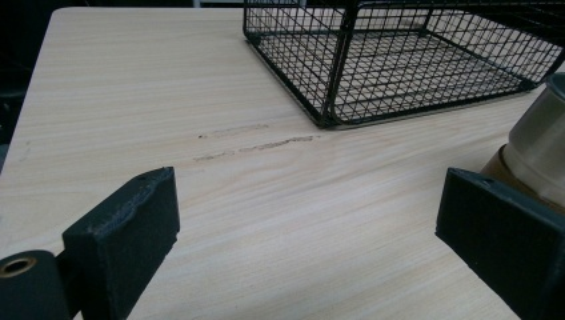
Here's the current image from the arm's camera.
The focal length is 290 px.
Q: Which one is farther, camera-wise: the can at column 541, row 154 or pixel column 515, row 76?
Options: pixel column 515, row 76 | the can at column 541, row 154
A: pixel column 515, row 76
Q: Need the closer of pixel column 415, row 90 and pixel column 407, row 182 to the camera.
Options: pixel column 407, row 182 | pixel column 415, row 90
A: pixel column 407, row 182
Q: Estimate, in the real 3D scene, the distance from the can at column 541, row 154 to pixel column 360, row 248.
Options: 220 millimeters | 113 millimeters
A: 113 millimeters
